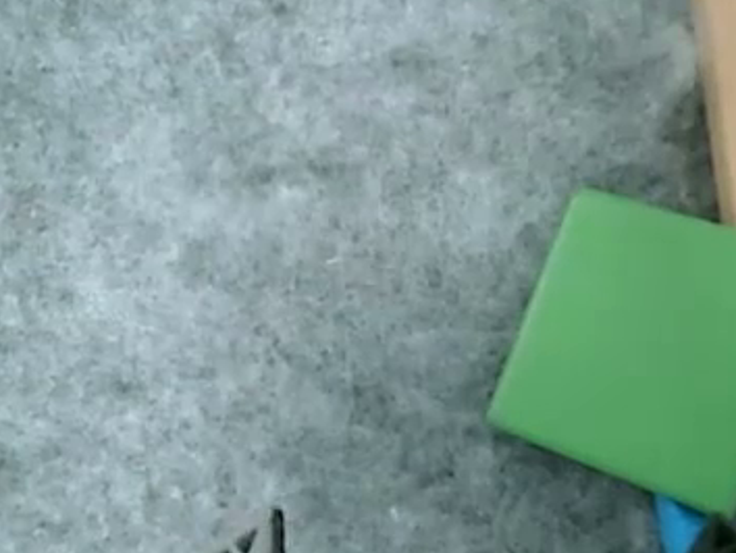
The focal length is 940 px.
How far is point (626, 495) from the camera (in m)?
0.137
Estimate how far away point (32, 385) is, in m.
0.143
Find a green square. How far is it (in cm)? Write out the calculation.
Position in the image: (666, 331)
Edges: (608, 472), (707, 223)
Size in the image = sqrt((707 - 608)**2 + (472 - 223)**2) = 268 px
Actual size ~ 3.4 cm
Depth = focal length * actual size / size in the image = 940 * 3.4 / 268 = 11.9 cm
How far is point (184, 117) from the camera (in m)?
0.138
